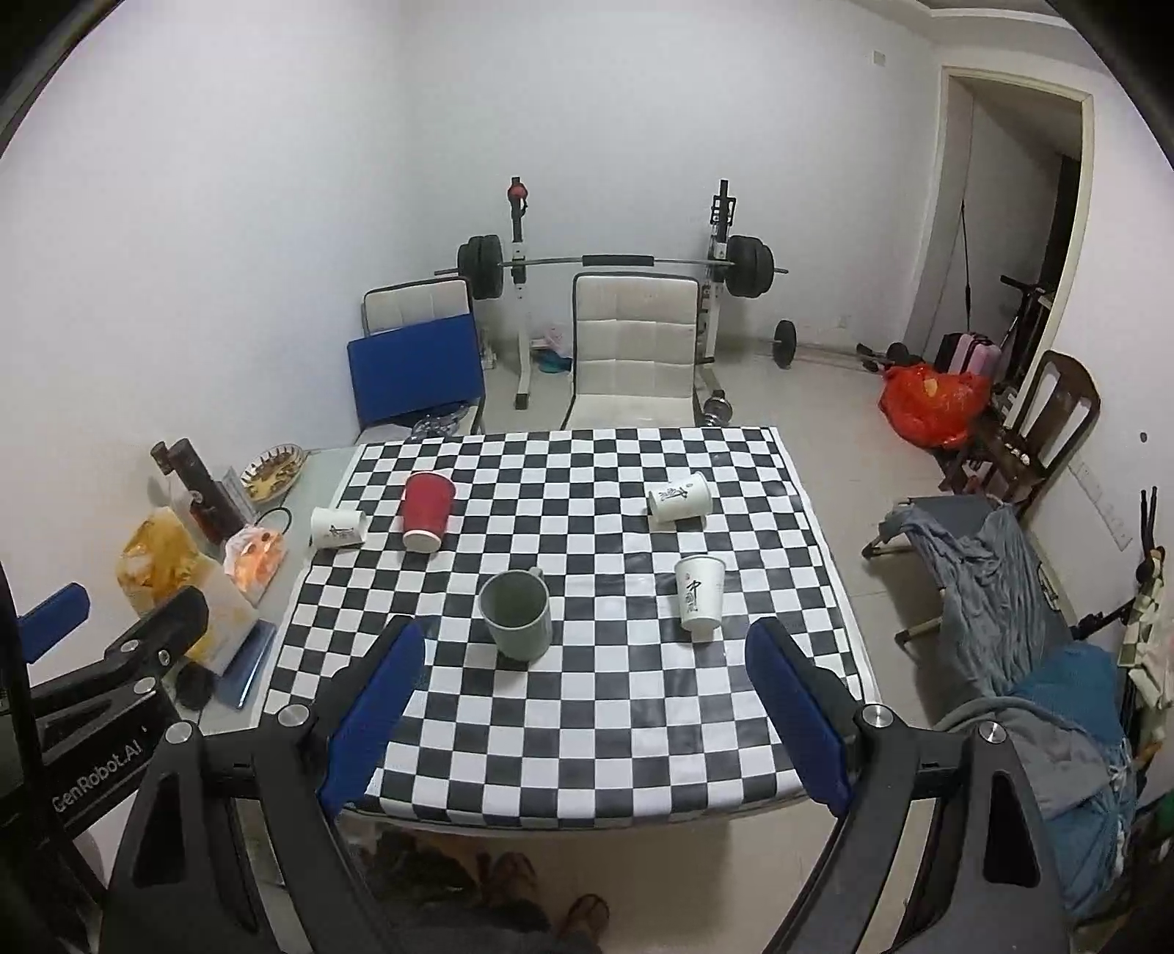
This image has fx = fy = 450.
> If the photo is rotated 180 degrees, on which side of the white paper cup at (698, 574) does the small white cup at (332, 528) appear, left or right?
right
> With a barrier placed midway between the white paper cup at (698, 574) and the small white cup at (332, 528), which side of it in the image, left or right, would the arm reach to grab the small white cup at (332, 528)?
left
